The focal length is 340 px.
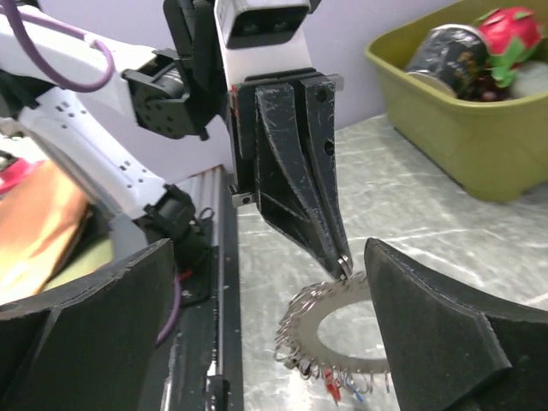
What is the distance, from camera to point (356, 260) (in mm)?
487

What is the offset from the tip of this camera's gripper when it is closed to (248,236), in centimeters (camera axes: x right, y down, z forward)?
(-5.2, 4.1, 46.2)

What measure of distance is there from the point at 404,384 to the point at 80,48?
15.39 inches

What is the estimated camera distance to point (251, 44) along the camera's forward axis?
202mm

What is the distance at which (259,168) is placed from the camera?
0.229 m

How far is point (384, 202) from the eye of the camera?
554mm

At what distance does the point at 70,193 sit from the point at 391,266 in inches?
37.02

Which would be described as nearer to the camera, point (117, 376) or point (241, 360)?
point (117, 376)

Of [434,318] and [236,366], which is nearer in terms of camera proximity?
[434,318]

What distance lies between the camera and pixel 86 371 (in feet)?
0.273

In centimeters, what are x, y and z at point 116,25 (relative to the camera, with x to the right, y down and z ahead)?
(-29.6, -32.3, 60.3)

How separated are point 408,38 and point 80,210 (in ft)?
2.777

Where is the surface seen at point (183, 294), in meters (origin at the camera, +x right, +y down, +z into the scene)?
(-0.157, 0.146, 0.544)

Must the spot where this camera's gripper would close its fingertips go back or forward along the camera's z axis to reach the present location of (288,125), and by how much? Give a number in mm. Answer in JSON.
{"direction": "forward", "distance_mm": 56}

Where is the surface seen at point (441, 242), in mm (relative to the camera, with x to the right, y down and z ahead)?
(221, 54, 460)

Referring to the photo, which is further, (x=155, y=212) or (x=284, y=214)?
(x=155, y=212)

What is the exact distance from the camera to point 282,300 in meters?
0.481

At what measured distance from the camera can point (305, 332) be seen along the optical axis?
0.234 m

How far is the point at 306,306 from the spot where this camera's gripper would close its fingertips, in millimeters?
89

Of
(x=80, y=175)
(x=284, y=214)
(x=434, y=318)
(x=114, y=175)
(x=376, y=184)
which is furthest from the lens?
(x=80, y=175)

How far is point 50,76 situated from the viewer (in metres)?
0.343

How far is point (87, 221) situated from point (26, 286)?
18.2 cm

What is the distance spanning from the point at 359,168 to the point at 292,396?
1.356 ft

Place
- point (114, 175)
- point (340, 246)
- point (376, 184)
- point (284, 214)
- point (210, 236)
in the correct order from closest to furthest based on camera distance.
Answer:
point (340, 246)
point (284, 214)
point (114, 175)
point (376, 184)
point (210, 236)

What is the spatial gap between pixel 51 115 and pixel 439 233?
539 mm

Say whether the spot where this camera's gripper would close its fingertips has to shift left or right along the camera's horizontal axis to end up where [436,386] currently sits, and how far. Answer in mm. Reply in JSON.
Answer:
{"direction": "right", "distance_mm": 44}

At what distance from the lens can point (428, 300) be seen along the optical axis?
0.085 m
